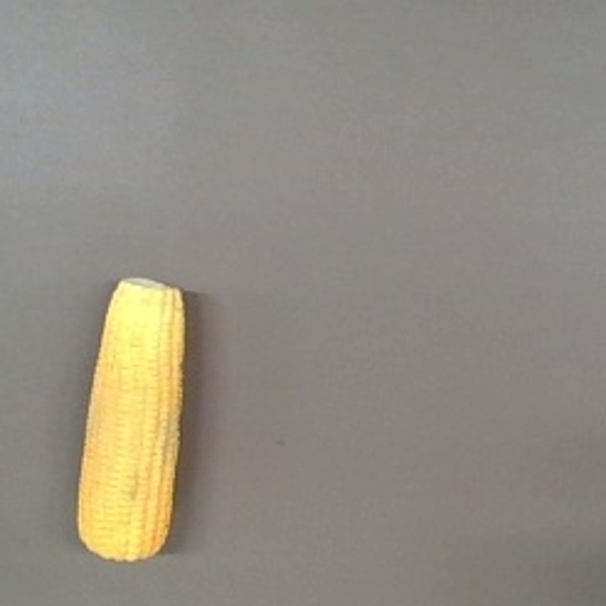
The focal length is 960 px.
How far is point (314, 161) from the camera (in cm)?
53.0
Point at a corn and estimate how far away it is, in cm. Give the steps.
Pixel: (134, 402)
Edges: (119, 560), (148, 281)
Span in pixels = sqrt((148 - 119)^2 + (560 - 281)^2) = 281 px
Real span ≈ 15.3 cm
Distance from the camera = focal length * real span / span in pixels = 960 * 15.3 / 281 = 52.3 cm
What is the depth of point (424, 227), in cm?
53.4
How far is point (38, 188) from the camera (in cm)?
53.5
